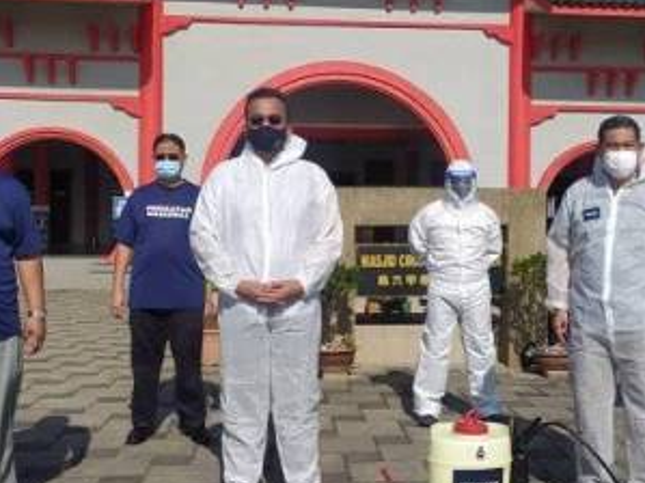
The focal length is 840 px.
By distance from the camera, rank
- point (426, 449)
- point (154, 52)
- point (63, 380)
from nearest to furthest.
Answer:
point (426, 449)
point (63, 380)
point (154, 52)

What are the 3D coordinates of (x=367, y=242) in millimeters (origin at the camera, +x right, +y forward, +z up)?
(400, 7284, -8)

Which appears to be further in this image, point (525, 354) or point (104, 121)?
point (104, 121)

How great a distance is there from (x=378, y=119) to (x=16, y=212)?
11673mm

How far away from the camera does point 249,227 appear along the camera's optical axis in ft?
11.2

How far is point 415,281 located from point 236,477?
397 centimetres

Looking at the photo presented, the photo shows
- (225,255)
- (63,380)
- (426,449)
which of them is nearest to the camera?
(225,255)

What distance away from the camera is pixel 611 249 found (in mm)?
3582

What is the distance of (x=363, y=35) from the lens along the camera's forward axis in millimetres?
12765

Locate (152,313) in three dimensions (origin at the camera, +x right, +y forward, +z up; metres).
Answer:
(-0.97, 4.85, -0.41)

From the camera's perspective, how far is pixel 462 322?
5.39 m

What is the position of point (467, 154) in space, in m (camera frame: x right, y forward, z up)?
(2.25, 12.87, 1.36)

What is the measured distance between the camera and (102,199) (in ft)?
66.9

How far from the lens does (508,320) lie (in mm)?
7393

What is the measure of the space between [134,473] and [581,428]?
2228 mm

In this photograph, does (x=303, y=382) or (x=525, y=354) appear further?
(x=525, y=354)

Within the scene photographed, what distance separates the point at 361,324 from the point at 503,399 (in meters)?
1.63

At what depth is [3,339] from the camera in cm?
340

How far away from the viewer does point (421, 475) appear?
428 cm

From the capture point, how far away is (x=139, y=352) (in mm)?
4864

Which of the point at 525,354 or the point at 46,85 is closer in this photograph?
the point at 525,354

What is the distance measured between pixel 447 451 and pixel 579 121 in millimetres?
11249

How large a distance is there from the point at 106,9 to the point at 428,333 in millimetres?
9517
